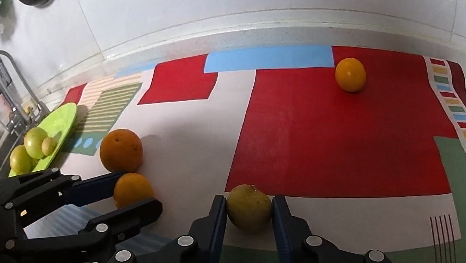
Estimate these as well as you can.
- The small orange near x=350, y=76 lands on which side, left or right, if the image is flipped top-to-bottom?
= right
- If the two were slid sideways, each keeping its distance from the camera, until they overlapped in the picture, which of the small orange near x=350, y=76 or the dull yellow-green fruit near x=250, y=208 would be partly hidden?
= the small orange
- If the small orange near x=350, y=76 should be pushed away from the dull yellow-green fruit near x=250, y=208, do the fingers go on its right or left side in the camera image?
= left
